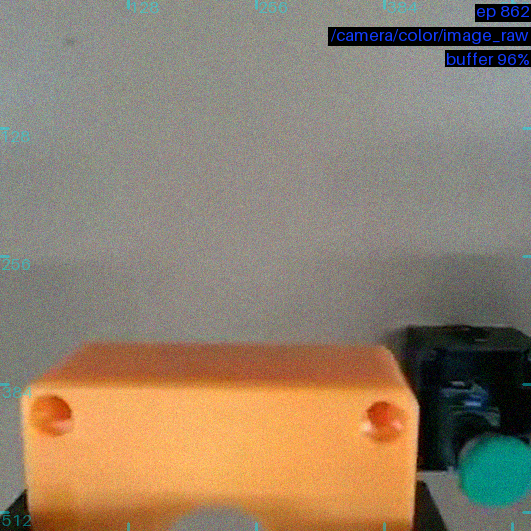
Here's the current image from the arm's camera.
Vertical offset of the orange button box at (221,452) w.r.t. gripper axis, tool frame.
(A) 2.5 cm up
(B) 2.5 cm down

A

